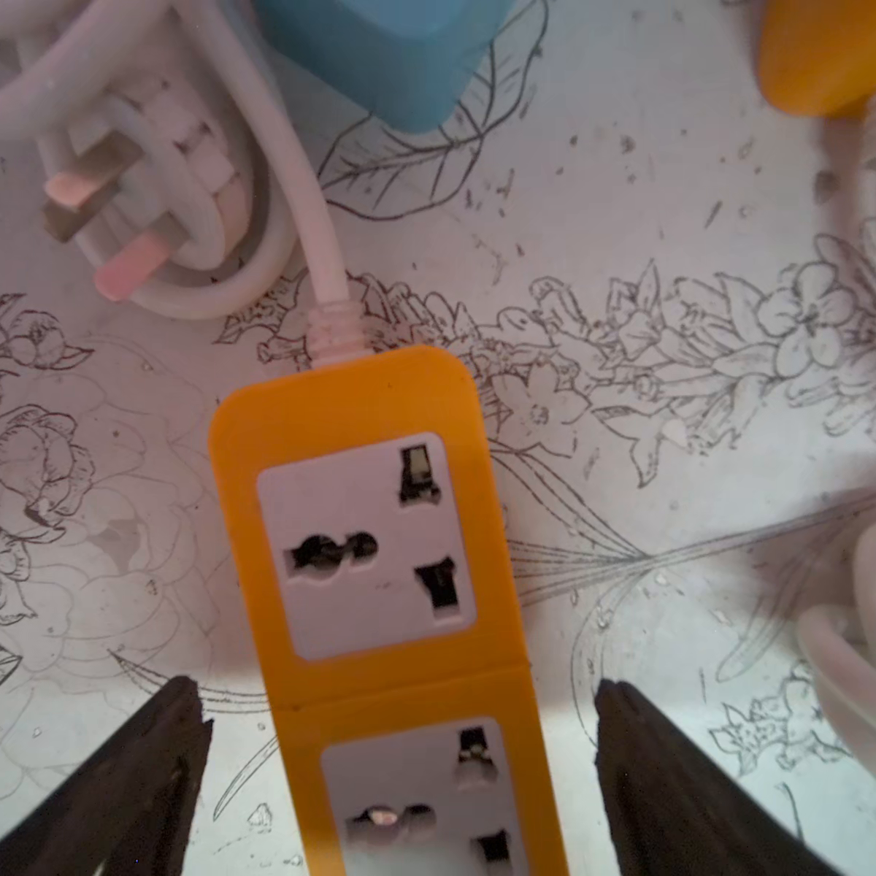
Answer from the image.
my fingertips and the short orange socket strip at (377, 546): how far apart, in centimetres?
4 centimetres
